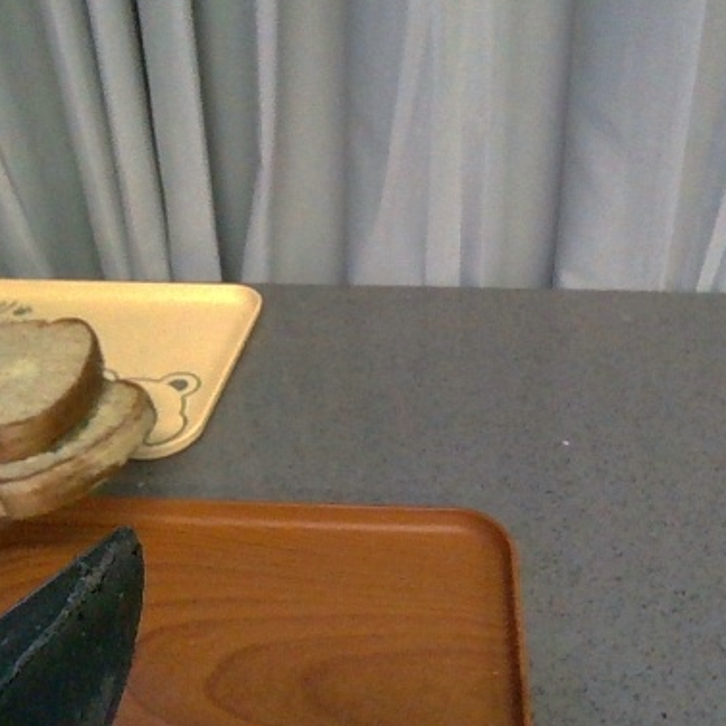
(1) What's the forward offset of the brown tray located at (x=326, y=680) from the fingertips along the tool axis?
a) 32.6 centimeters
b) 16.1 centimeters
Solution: b)
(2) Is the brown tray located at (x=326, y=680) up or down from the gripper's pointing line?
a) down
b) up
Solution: a)
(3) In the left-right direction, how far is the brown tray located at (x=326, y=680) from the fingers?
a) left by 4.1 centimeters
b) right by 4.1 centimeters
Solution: a)
